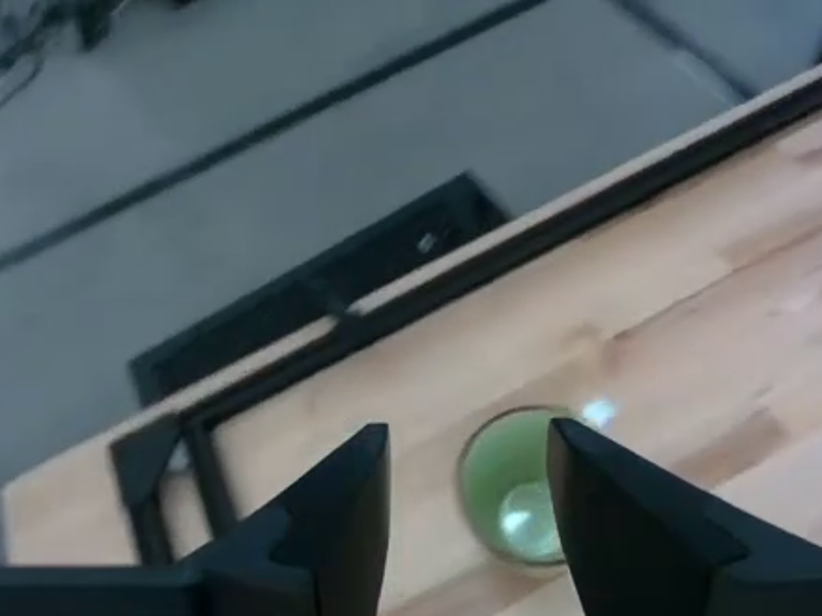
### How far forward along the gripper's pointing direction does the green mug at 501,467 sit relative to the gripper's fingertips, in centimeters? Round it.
About 20 centimeters along the axis.

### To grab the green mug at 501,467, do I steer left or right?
Right.

